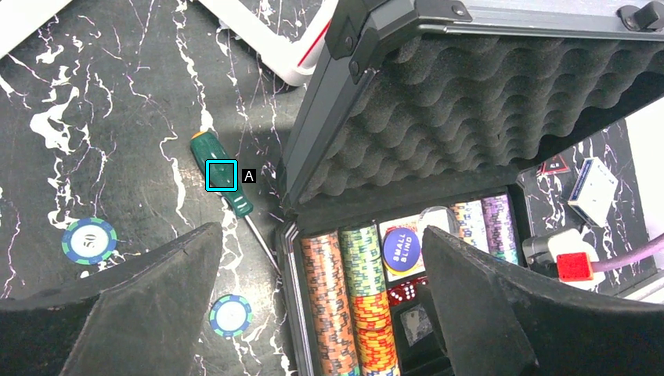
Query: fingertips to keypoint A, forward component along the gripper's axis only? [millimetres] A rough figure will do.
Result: 130 mm
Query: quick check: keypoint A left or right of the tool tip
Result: left
